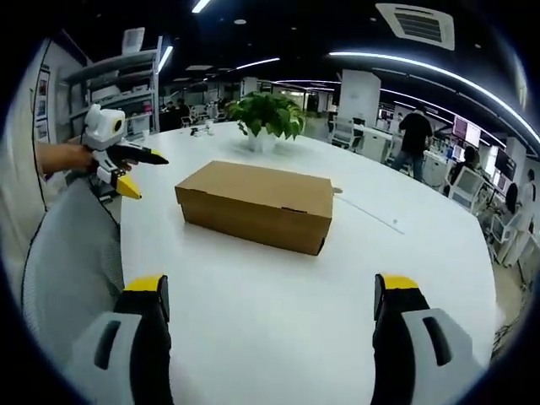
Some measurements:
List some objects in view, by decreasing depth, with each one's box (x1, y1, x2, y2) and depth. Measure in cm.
white pillar: [240, 78, 257, 100]; 559.0 cm
white pillar: [317, 91, 329, 112]; 543.4 cm
white pillar: [338, 70, 381, 127]; 428.3 cm
white office chair: [329, 116, 363, 151]; 306.4 cm
white office chair: [359, 132, 386, 163]; 258.2 cm
green potted plant: [229, 92, 305, 153]; 70.7 cm
brown cardboard box: [175, 161, 333, 256]; 27.3 cm

